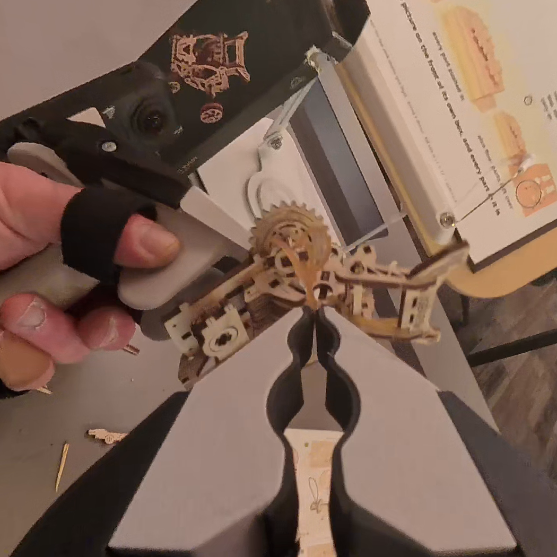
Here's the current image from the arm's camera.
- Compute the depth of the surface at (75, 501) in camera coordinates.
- 2.7 inches
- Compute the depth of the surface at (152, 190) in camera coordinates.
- 7.9 inches
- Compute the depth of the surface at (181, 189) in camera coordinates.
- 7.8 inches
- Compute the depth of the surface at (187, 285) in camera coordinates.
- 7.5 inches
